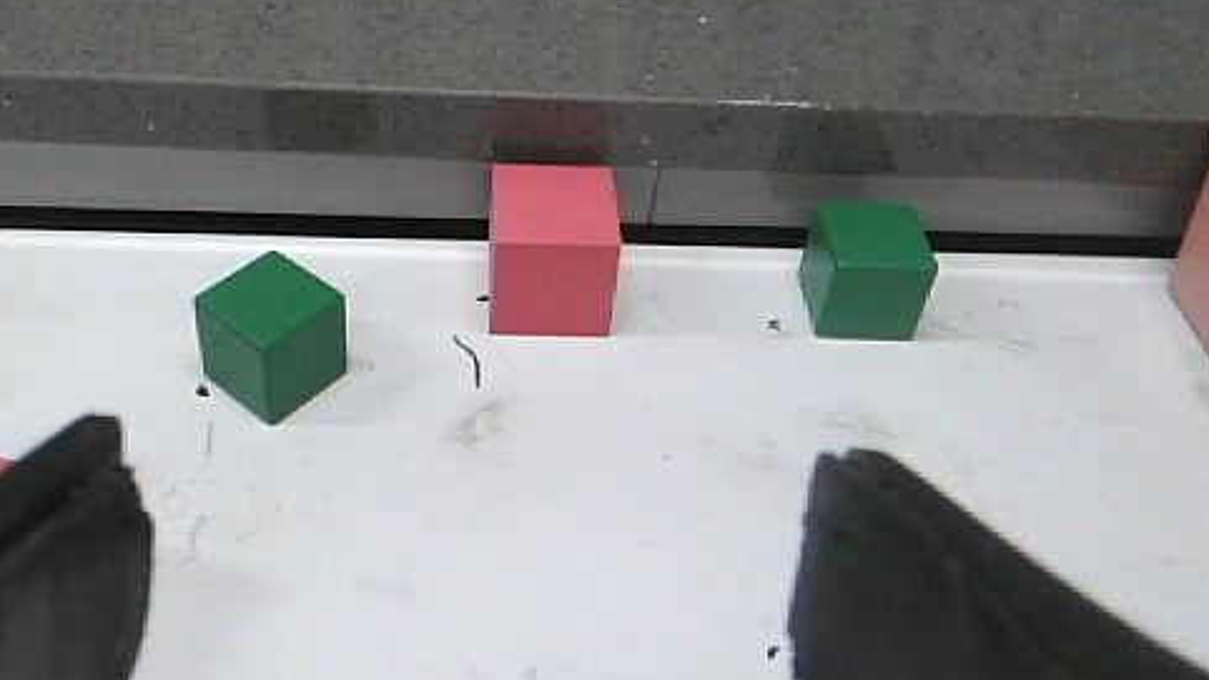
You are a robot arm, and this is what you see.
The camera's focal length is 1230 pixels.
I need the width of the green cube near <272, 327>. Tell me briefly.
7 centimeters wide.
What's the camera depth reading for the green cube near <272, 327>? Answer in a sentence.
The camera is 53 centimeters from the green cube near <272, 327>.
how wide the pink cube near <555, 214> is? Tell me briefly.
Around 6 centimeters across.
What's the overall length of the pink cube near <555, 214>? Answer in a sentence.
It comes to about 8 centimeters.
